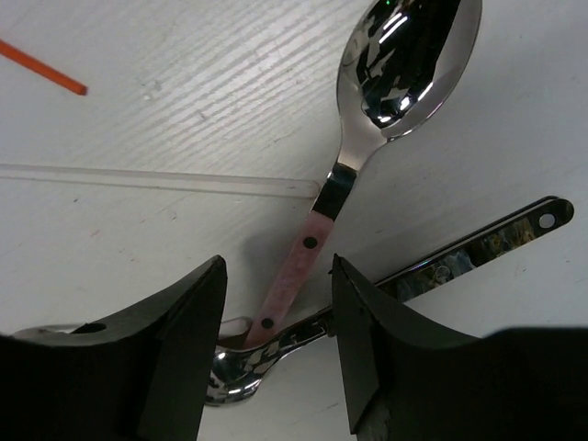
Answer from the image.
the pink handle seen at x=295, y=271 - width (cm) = 1.2
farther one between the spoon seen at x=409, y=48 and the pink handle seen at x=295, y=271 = pink handle
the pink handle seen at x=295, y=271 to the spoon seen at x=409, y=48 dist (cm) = 9.8
